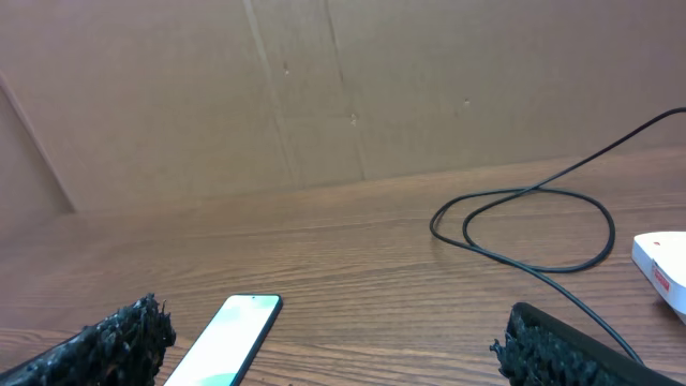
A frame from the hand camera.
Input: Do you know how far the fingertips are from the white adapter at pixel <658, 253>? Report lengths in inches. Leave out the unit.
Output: 13.3
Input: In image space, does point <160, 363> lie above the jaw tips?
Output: no
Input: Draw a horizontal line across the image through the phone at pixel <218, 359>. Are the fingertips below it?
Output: no
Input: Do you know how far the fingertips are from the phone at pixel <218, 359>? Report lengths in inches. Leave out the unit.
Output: 11.8
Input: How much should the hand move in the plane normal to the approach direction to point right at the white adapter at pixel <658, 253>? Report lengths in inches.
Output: right: 10.6, down: 3.9
